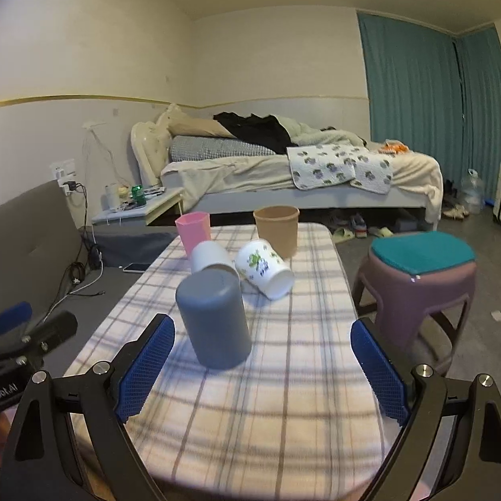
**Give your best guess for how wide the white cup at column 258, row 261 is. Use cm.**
5.7 cm, roughly.

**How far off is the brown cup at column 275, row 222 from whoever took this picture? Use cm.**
43.8 cm, roughly.

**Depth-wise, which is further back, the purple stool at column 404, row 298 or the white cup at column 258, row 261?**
I think the purple stool.

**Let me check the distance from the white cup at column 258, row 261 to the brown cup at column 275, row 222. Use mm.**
It's about 104 mm.

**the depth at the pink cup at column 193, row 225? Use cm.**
The camera is 44.4 cm from the pink cup at column 193, row 225.

